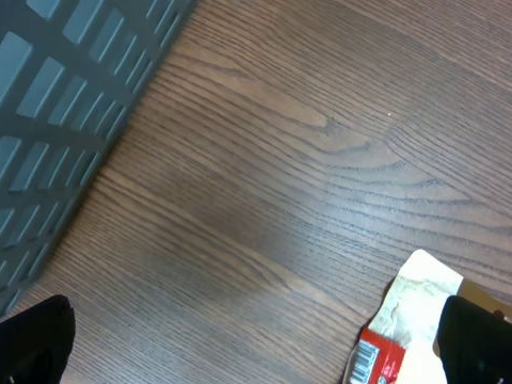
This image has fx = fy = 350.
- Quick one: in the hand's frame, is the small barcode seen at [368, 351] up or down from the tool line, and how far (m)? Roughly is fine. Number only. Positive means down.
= 0.15
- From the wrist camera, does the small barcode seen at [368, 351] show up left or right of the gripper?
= right
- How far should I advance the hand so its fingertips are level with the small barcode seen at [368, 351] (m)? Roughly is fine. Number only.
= 0.11
